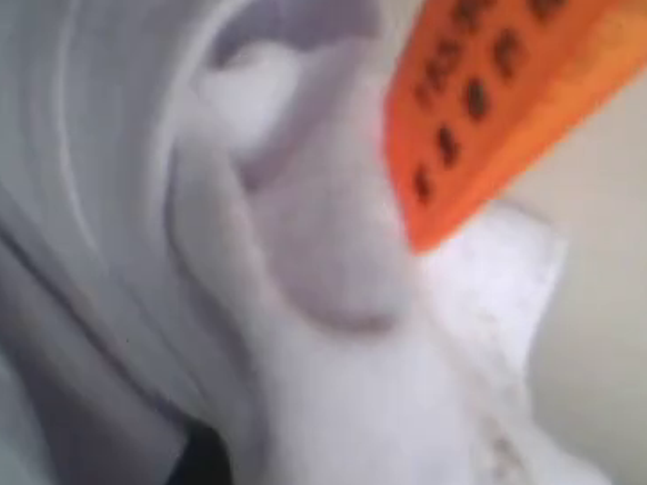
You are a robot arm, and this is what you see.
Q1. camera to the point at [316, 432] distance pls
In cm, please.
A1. Around 8.2 cm

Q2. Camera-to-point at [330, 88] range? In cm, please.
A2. Around 9.8 cm

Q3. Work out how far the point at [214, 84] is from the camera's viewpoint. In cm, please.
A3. Around 9.6 cm

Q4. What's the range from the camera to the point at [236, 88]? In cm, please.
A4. Around 9.7 cm

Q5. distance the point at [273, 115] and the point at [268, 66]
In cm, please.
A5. Around 0.5 cm

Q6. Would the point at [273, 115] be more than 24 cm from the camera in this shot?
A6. No

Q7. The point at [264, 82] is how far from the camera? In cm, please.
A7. Around 9.7 cm

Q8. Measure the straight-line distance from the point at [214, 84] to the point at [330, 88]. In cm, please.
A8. Around 1.3 cm

